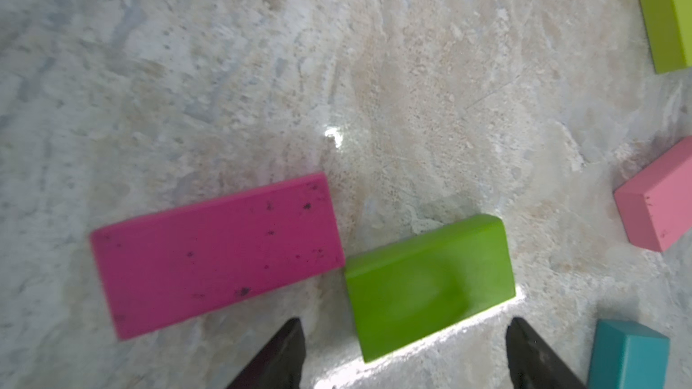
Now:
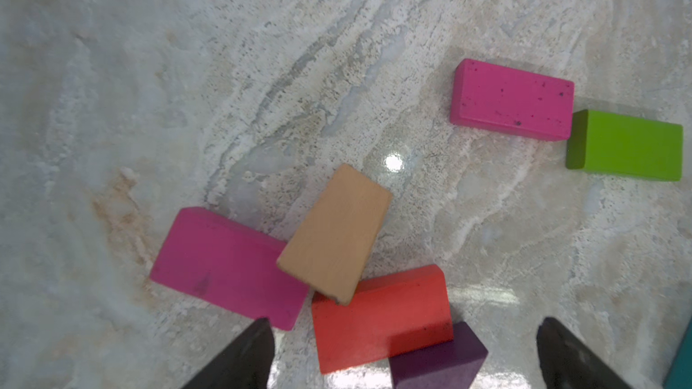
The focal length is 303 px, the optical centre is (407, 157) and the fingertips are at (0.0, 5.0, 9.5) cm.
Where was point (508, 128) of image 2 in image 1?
[232, 302]
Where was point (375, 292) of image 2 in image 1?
out of view
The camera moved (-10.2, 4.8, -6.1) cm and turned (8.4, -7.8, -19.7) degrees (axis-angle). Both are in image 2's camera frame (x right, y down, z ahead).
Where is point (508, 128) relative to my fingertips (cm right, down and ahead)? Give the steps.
Same point in image 1: (232, 302)
Lens distortion: small
Corrected for the turn = (232, 302) rotated by (-8.4, 7.8, 19.7) degrees = (229, 284)
Shift in x = 229 − 508 = -279 px
Pixels from centre = 229 − 407 = -178 px
Depth = (focal length × move right − pixels from centre × move ahead) ÷ shift = (303 × (-10.2) − (-178) × (-6.1)) ÷ (-279) = (-3090.6 − 1085.8) ÷ (-279) = -4176.4 ÷ (-279) = 15.0 cm
Right of the camera = (x − centre x) × depth ÷ focal length = (508 − 407) × 15.0 ÷ 303 = 5.0 cm
Down from the camera = (y − centre y) × depth ÷ focal length = (128 − 157) × 15.0 ÷ 303 = -1.4 cm
From the fingertips = (right, down, depth) − fingertips = (5.0, -1.4, 15.0) − (0.0, 5.0, 9.5) = (5.0, -6.4, 5.5) cm
If I closed now, would that point be between the fingertips? no
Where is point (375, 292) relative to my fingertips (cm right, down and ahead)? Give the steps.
Same point in image 1: out of view, so can't triangulate
Depth ≈ 13.5 cm
Right of the camera ≈ -1.4 cm
Down from the camera ≈ 5.6 cm
From the fingertips = (right, down, depth) − fingertips = (-1.4, 5.6, 13.5) − (0.0, 5.0, 9.5) = (-1.4, 0.6, 4.0) cm
If I closed now, would that point be between the fingertips? no
